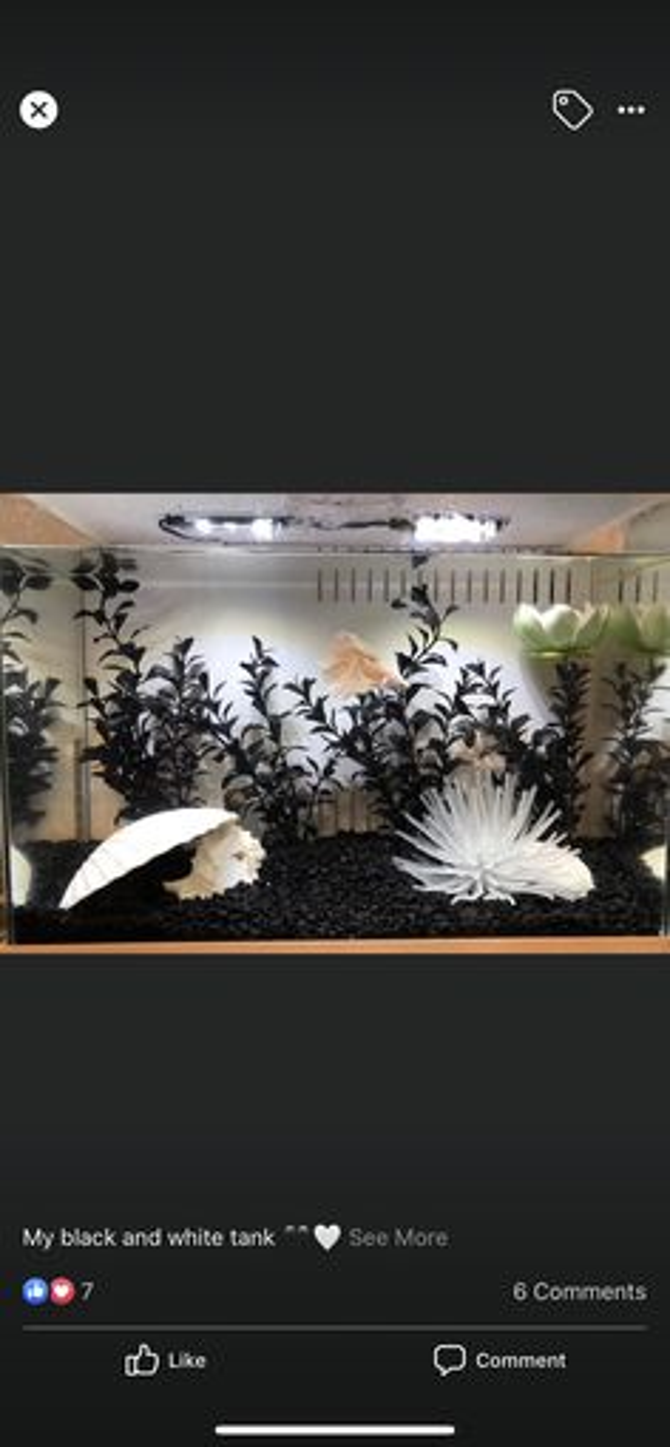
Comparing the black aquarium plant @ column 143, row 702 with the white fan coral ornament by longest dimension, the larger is the black aquarium plant.
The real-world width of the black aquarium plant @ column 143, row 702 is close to 7.8 centimeters.
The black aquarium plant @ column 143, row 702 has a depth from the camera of 53.9 centimeters.
